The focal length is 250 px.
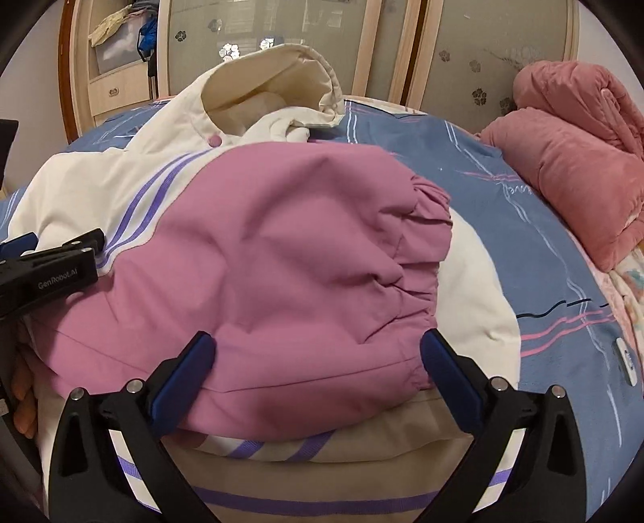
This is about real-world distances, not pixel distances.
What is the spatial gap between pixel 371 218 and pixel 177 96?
0.285 metres

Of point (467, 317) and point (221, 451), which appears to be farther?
point (467, 317)

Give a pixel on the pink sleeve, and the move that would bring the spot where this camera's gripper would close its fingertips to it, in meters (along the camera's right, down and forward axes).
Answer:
(282, 262), offset (-0.017, -0.037, -0.018)

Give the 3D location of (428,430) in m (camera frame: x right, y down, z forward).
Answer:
(0.051, 0.077, 0.087)

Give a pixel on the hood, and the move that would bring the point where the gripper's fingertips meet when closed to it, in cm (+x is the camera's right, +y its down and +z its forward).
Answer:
(274, 81), offset (-7.5, -33.9, 19.8)

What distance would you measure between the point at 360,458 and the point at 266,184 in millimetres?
137

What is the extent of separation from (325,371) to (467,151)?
2.125ft

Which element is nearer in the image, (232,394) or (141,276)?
(232,394)

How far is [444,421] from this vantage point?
3.45 inches

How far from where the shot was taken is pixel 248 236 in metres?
0.113

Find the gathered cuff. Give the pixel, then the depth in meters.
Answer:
(427,250), 0.118 meters

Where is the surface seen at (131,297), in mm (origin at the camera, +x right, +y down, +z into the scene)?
(-104, 19, 108)

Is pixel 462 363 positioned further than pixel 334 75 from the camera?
No

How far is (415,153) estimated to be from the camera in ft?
1.388

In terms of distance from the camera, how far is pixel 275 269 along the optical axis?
111 millimetres

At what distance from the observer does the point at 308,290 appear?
0.111 m

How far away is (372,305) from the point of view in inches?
4.30

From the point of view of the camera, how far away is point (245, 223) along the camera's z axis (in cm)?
11.2

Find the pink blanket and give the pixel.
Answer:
(564,169)

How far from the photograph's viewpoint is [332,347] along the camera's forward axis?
0.099 meters

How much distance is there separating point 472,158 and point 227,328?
62.0 cm
